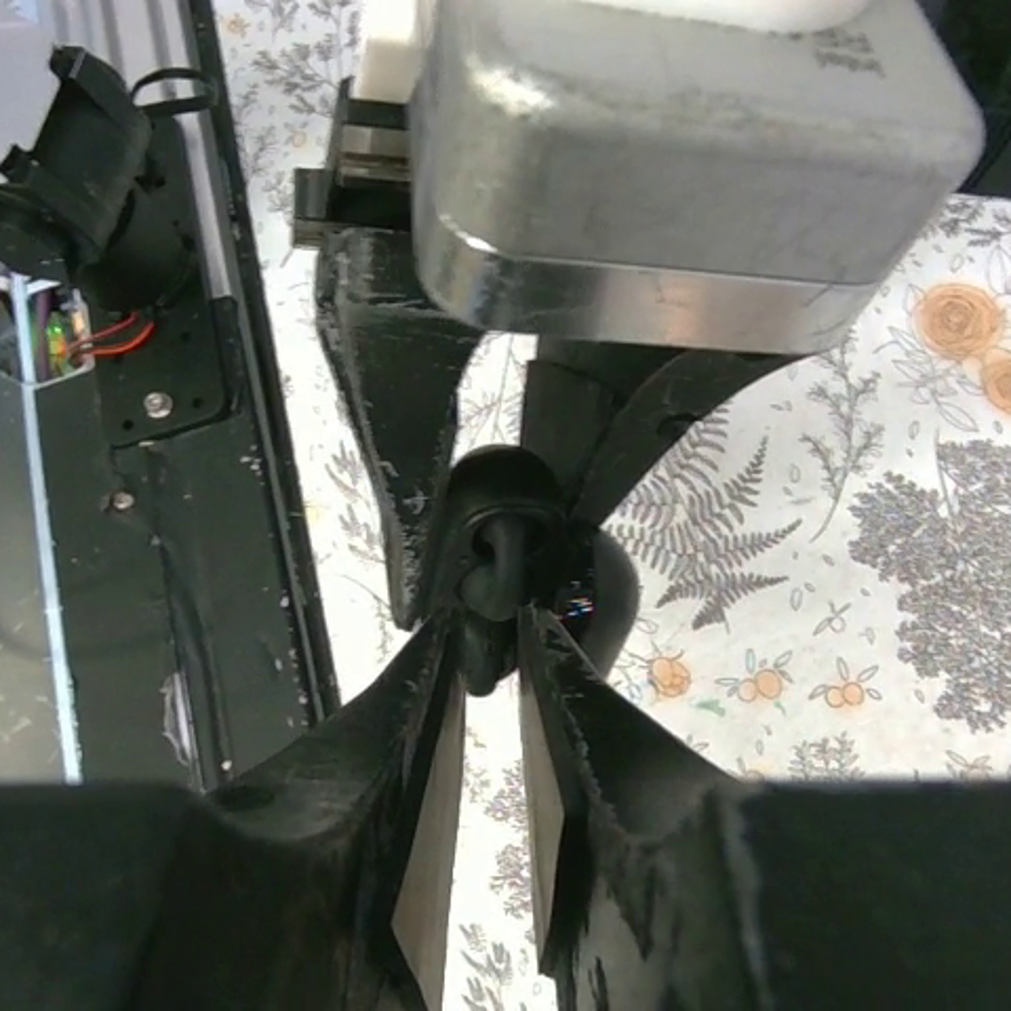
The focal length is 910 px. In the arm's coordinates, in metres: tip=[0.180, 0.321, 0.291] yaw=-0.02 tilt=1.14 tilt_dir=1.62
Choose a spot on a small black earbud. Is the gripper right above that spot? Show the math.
Small black earbud: at (504, 559)
Spot straight below the gripper: (591, 713)
Offset right in the image ≈ 0.000 m
Offset up in the image ≈ 0.017 m
Image right, in the arm's axes = (cos(yaw), sin(yaw)) = (cos(-0.02), sin(-0.02)) = (1.000, -0.020)
Image up, in the arm's axes = (-sin(yaw), cos(yaw)) = (0.020, 1.000)
Move = offset right × image right + offset up × image up = 0.000 × (1.000, -0.020) + 0.017 × (0.020, 1.000) = (0.000, 0.017) m
Target = tip + move = (0.180, 0.321) + (0.000, 0.017) = (0.180, 0.338) m
Distance to move = √(0.000² + 0.017²) = 0.017 m
Lined up (within 0.02 m)? 0.017 < 0.02, so yes
